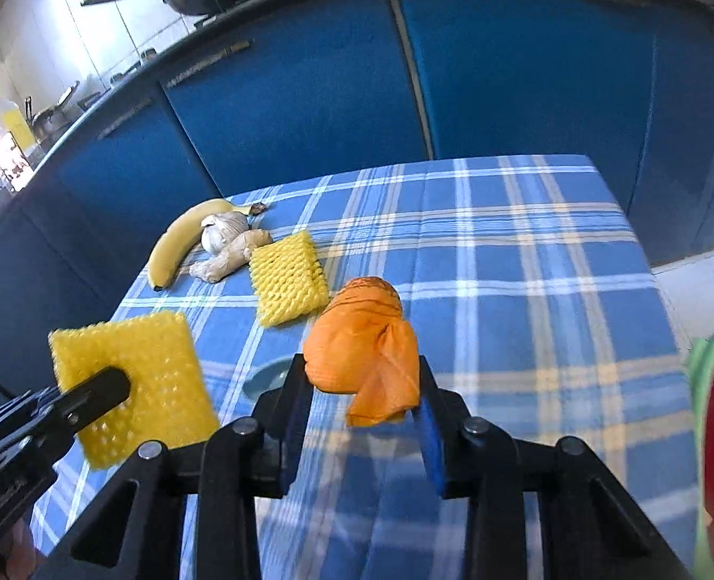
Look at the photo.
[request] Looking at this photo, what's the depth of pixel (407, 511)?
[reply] It's 0.134 meters away.
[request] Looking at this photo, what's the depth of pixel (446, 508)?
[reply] It's 0.130 meters away.
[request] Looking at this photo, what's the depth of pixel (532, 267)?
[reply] It's 0.205 meters away.
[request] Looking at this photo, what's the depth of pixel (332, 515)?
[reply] It's 0.142 meters away.
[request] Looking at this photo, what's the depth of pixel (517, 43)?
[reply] It's 0.331 meters away.
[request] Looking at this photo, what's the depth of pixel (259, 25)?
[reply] It's 0.329 meters away.
